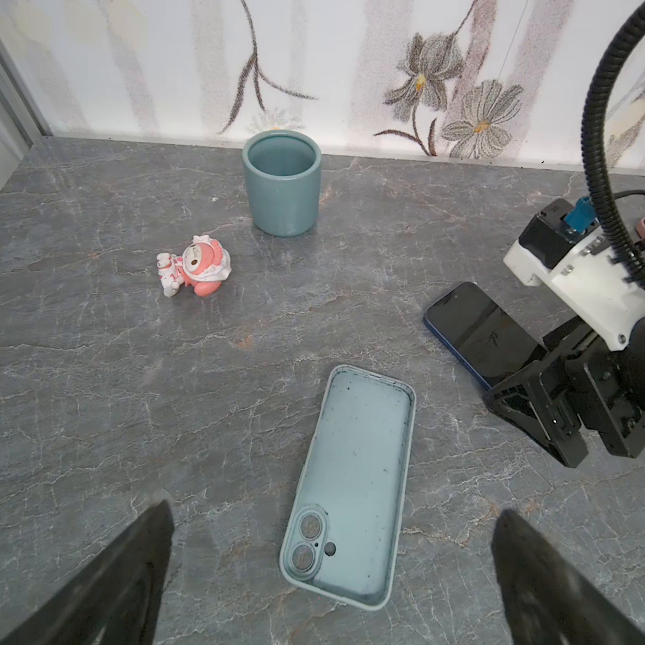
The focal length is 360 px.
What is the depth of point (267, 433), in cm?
28.4
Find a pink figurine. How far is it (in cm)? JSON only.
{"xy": [203, 267], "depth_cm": 31.7}
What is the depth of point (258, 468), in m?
0.27
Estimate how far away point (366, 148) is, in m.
0.52
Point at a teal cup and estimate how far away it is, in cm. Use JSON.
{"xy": [282, 153], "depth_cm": 37.4}
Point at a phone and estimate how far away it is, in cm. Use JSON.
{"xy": [489, 343], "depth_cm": 33.7}
